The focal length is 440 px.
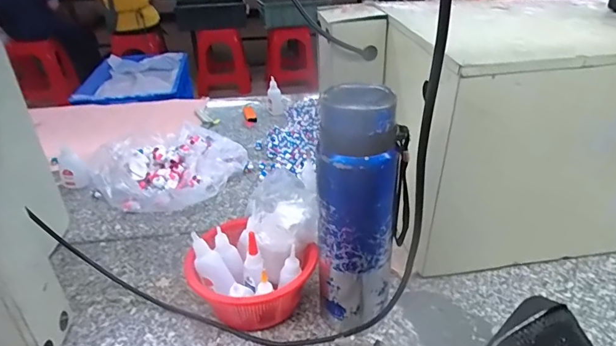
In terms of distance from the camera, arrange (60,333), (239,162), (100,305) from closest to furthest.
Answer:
(60,333), (100,305), (239,162)

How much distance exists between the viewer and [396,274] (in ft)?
1.86

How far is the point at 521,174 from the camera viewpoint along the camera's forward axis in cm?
50.2

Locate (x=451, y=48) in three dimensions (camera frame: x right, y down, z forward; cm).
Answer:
(14.9, -12.9, 44.7)

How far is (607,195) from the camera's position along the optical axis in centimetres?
54.6

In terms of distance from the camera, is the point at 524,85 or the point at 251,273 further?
the point at 251,273

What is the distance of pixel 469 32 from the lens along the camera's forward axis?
1.644ft

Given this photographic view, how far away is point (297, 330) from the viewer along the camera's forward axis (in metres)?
0.50

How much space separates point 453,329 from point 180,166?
551 mm

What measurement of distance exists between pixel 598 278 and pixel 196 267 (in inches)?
20.04

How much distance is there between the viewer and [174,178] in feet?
2.58

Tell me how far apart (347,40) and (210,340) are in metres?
0.42

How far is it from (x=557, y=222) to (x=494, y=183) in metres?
0.13

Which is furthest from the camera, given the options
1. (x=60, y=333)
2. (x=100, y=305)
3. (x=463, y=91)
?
(x=100, y=305)

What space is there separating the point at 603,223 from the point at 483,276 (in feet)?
0.59

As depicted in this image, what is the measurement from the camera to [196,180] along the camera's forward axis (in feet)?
2.49

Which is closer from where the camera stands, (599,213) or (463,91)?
(463,91)

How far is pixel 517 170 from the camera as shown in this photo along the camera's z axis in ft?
1.64

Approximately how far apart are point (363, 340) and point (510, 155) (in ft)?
0.87

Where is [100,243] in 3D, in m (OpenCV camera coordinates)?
(-0.313, 0.107, 0.667)

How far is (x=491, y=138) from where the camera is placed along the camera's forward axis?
1.524 ft

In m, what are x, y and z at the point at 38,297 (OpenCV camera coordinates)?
(-0.276, 0.128, 0.455)

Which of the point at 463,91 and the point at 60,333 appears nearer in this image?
the point at 463,91
